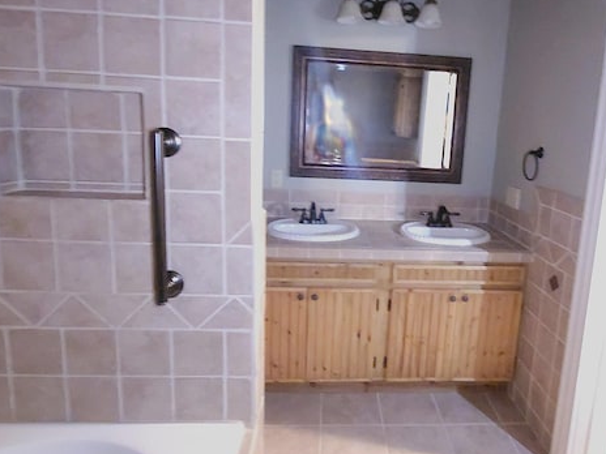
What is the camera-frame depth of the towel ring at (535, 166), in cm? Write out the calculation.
Edges: (540, 146), (529, 181)
Physical size parallel to the image plane ≈ 18.2 cm
Size in the image = √((540 − 529)² + (181 − 146)²) = 37 px
Focal length ≈ 370 px
Distance from the camera = focal length × physical size / size in the image = 370 × 18.2 / 37 = 182.0 cm
